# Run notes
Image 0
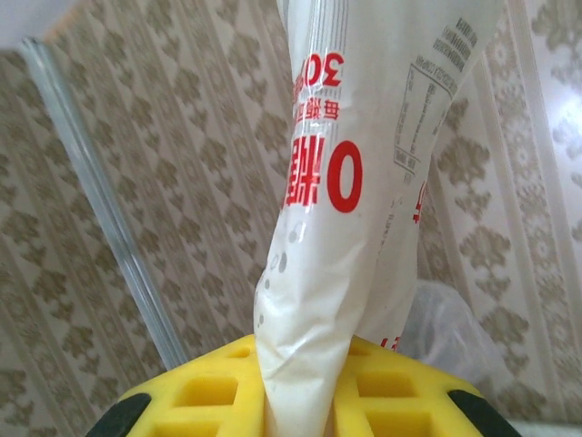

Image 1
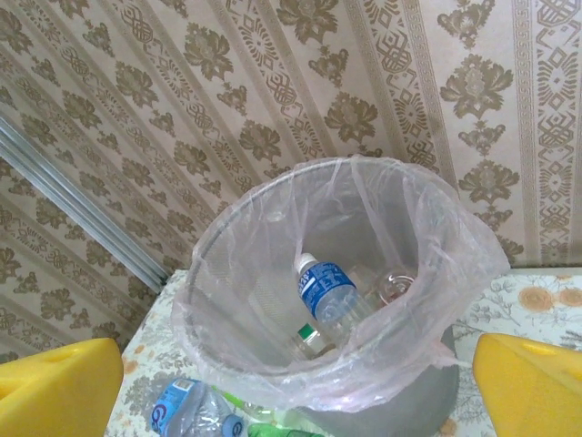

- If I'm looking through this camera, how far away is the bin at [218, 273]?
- 402 millimeters
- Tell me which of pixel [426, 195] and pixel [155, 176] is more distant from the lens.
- pixel [155, 176]
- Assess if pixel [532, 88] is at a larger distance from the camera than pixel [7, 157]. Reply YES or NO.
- NO
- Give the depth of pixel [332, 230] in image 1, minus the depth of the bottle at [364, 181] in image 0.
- 401 millimeters
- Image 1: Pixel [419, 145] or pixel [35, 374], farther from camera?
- pixel [419, 145]
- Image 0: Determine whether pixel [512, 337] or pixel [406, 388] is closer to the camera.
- pixel [406, 388]
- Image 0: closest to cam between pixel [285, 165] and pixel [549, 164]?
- pixel [549, 164]
